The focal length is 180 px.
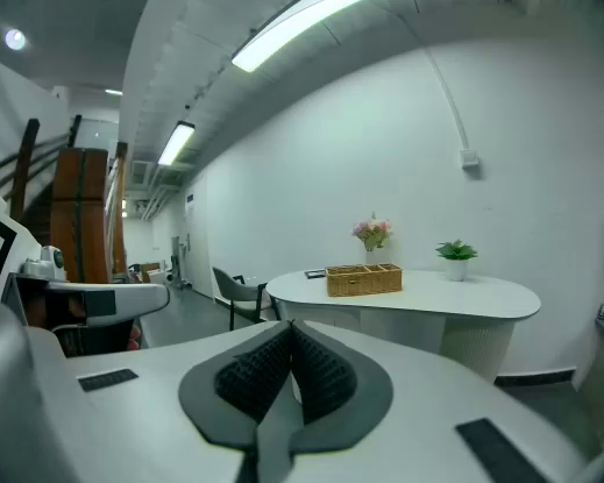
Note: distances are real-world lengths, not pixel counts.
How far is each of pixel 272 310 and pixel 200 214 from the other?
2333 millimetres

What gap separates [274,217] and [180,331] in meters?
1.903

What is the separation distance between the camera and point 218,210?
8.054 ft

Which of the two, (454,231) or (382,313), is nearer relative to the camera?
(382,313)

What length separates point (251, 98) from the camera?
1.708m

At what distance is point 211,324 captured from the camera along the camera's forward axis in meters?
2.114

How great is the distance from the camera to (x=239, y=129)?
1912mm

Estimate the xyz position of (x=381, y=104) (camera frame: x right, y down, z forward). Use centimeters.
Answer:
(52.3, -87.4, 91.2)

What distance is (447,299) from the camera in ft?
1.714

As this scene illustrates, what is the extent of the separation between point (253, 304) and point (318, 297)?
102.2 centimetres

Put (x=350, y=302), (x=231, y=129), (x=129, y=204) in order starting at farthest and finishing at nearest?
(x=129, y=204) → (x=231, y=129) → (x=350, y=302)

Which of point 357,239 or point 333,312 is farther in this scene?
point 357,239

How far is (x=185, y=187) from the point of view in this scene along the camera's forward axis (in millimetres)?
3477

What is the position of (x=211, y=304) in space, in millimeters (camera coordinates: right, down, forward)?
(-1602, 1137, 2838)

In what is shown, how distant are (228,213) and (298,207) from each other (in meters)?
1.244

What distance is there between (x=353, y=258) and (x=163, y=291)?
1.181 m

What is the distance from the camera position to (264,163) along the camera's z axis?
1.674m

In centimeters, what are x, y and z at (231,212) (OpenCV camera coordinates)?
(-94.0, -38.3, 221.0)

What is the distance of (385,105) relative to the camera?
0.895 metres

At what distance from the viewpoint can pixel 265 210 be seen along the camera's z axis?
1.740 m

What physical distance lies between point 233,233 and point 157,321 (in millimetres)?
1767

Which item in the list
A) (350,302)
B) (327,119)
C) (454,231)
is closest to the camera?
(350,302)

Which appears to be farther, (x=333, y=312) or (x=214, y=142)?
(x=214, y=142)
